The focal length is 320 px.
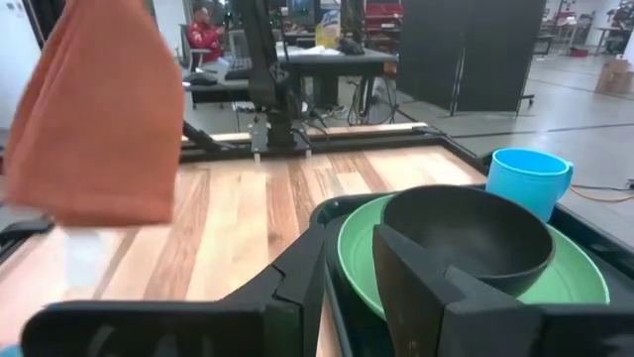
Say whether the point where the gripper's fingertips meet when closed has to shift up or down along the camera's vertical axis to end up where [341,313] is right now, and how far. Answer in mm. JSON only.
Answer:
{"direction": "down", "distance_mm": 104}

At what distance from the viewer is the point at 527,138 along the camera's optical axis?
3.29 meters

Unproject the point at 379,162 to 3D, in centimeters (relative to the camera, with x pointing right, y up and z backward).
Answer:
(12.6, 3.5, -66.3)

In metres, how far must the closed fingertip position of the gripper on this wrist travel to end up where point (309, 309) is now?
0.04

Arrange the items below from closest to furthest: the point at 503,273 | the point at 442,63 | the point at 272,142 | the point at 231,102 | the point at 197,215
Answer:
the point at 503,273
the point at 197,215
the point at 272,142
the point at 231,102
the point at 442,63

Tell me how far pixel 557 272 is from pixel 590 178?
2834mm

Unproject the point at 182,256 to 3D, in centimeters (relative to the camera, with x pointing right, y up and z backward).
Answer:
(-16.8, -9.5, -39.6)

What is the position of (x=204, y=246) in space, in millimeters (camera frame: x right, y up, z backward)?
(-148, -87, -415)

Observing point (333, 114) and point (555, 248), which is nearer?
point (555, 248)

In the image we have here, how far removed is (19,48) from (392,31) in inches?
178.93

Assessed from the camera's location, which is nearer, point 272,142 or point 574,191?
point 272,142

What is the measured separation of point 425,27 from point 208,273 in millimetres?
4645

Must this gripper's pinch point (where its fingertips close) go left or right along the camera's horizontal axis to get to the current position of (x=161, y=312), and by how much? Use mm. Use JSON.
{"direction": "left", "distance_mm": 28}

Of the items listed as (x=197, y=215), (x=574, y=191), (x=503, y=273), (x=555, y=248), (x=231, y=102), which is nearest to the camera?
(x=555, y=248)

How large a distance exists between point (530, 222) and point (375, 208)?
0.18 meters

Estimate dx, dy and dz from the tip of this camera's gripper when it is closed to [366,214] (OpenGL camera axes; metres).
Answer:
(0.051, -0.027, -0.307)

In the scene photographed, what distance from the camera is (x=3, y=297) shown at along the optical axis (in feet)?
1.12

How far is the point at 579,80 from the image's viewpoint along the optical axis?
506.0cm

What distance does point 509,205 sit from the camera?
13.04 inches

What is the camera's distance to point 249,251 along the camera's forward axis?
1.330 ft

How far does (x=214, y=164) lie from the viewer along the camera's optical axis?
0.66 meters

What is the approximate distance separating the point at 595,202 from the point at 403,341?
2.85 meters

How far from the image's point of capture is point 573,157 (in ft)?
9.30

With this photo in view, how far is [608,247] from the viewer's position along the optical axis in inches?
14.85

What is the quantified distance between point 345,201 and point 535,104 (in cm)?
510.7

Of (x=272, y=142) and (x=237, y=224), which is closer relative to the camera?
(x=237, y=224)

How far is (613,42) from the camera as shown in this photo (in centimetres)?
478.5
